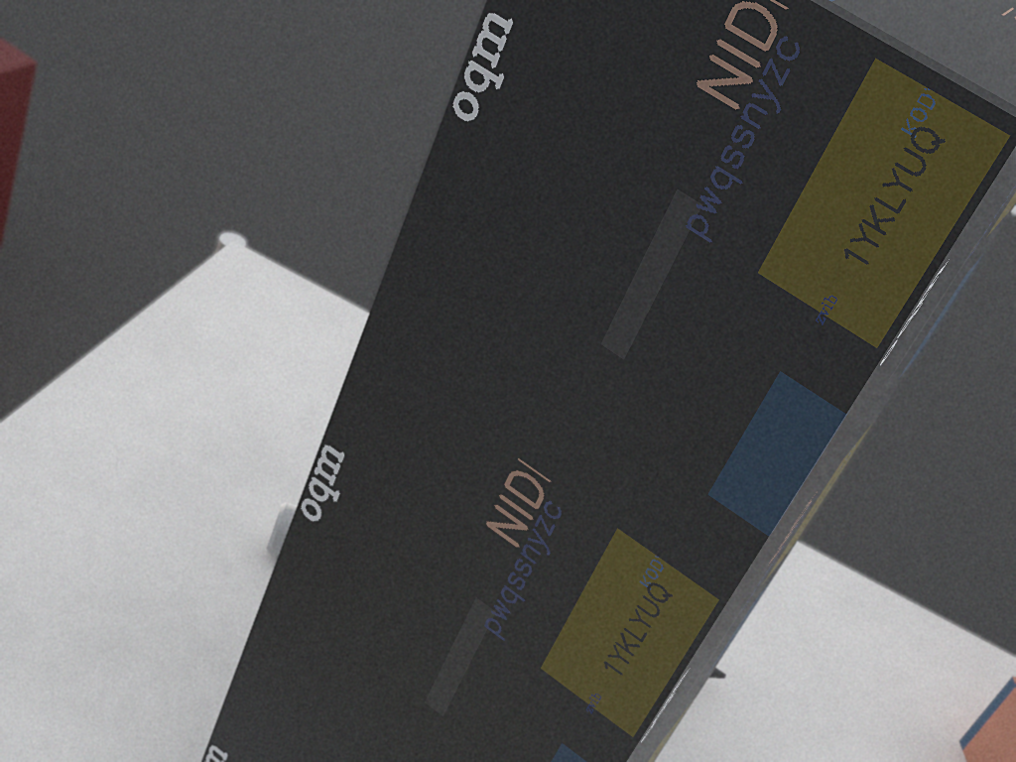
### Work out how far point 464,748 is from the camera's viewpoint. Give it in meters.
Around 0.25 metres.

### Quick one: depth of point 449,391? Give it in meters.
Around 0.22 metres.

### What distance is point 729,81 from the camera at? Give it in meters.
Around 0.18 metres.

